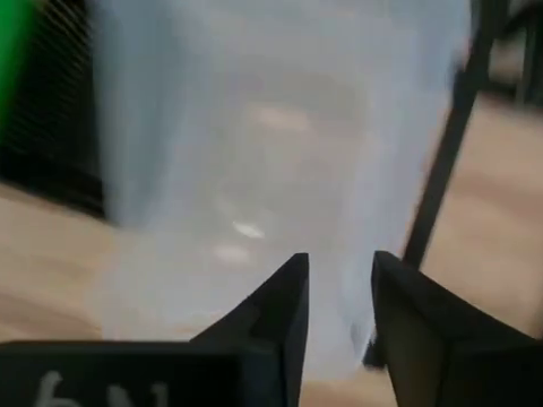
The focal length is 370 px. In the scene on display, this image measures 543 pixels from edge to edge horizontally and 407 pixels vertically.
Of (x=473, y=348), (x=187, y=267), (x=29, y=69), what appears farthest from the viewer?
(x=187, y=267)

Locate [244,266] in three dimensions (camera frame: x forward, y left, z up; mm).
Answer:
(368, 26, -62)

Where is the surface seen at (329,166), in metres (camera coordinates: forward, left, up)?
(0.339, -0.055, 0.034)

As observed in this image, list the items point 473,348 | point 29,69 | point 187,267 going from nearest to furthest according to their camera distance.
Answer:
point 473,348 < point 29,69 < point 187,267

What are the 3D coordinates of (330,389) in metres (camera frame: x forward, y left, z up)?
(0.374, -0.062, -0.194)

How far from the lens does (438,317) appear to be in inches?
2.49

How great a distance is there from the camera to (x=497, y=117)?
1.054 ft

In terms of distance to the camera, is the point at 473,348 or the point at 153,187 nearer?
the point at 473,348

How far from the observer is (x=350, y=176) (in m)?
0.34

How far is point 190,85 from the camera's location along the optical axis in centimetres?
34.1

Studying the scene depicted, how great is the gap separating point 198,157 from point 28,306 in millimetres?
236

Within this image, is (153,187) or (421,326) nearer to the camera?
(421,326)

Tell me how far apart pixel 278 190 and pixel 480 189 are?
19.2 cm

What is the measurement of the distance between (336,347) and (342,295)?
0.06 m

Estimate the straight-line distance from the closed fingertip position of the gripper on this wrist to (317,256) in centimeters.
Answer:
25.4

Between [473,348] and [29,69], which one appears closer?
[473,348]

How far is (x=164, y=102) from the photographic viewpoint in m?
0.34

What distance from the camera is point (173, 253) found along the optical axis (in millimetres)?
373

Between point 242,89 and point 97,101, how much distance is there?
0.429 feet

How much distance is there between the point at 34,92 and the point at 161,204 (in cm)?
13.8

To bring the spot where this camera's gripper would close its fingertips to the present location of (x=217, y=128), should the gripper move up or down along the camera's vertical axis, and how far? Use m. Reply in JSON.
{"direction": "up", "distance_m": 0.088}

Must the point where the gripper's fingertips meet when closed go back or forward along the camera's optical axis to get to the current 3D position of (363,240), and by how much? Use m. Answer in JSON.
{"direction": "forward", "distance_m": 0.240}

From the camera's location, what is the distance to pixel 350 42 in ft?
1.06

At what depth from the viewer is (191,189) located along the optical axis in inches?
14.09

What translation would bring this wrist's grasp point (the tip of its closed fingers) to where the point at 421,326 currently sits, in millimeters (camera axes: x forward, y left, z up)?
(-41, -8, -4)

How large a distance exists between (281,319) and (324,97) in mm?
295

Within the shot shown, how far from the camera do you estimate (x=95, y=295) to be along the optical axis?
0.39m
